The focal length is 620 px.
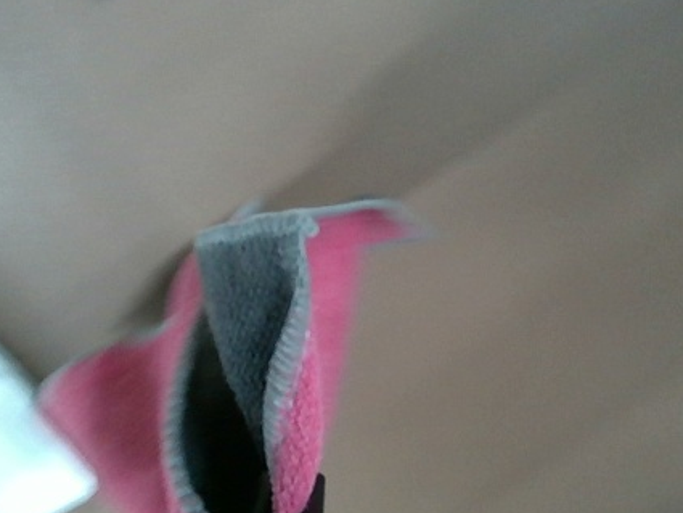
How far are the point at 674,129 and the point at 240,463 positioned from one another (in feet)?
1.252

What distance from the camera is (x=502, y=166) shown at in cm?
41.0

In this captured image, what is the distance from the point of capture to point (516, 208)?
422 millimetres

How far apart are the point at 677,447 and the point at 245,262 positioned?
50.4 centimetres

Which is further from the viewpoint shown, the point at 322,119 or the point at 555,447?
the point at 555,447

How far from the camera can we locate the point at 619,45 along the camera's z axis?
1.297 ft

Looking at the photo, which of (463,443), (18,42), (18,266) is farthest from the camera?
(463,443)

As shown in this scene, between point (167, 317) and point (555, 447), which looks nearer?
point (167, 317)

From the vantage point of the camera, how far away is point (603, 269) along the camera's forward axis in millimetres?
451

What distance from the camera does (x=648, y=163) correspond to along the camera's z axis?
427mm

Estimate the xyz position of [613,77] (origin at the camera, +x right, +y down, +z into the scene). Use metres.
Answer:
(0.171, -0.112, 0.402)

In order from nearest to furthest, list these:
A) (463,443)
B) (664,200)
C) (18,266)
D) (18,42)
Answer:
(18,42) → (18,266) → (664,200) → (463,443)

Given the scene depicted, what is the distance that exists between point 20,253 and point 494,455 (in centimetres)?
37.8

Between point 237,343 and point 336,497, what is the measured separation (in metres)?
0.360

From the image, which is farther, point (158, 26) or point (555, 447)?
point (555, 447)

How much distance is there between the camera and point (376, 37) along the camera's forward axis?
37.0 centimetres

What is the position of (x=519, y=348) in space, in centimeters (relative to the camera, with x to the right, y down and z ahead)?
(13.3, 6.8, 46.2)

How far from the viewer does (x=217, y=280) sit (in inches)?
6.55

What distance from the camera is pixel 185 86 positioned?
1.186 ft

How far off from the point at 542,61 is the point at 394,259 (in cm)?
15.3

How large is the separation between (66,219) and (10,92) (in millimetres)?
76

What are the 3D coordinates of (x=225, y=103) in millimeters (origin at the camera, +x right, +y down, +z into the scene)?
(-68, -89, 368)

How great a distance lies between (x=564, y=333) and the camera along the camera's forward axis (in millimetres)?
465
